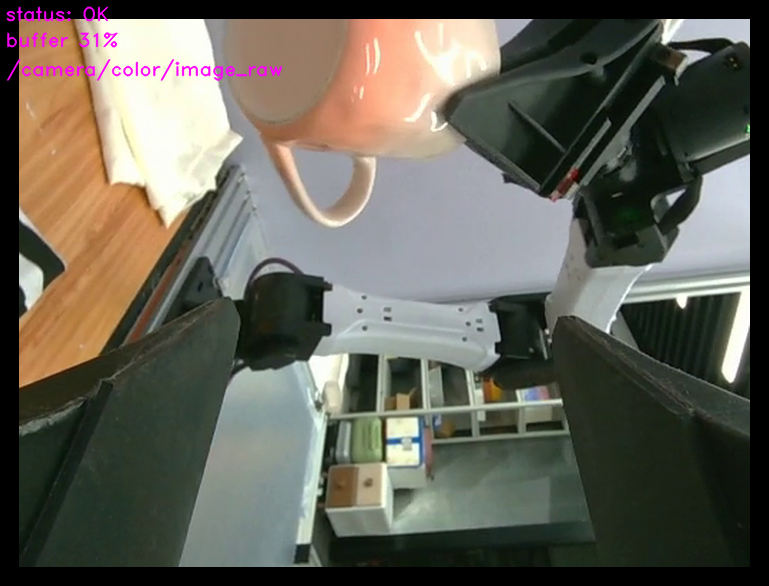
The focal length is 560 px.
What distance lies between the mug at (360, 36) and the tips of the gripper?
about 9.8 centimeters

